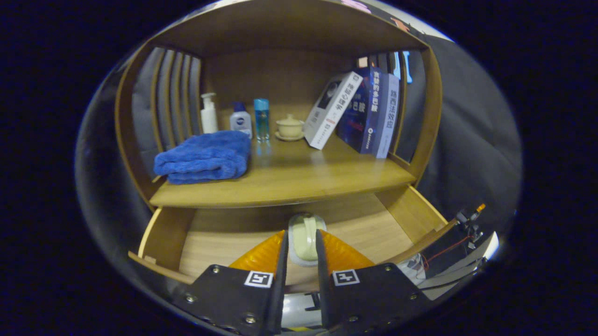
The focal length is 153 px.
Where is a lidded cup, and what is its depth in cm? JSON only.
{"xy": [289, 127], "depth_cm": 39.6}
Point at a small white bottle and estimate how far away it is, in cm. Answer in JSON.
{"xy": [241, 120], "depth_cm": 39.0}
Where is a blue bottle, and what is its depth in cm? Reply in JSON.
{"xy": [261, 119], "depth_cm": 38.9}
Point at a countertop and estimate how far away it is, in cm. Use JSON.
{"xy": [289, 179], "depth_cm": 26.1}
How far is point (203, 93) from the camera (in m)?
0.35
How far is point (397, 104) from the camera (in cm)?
27.9
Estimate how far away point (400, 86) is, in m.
0.25
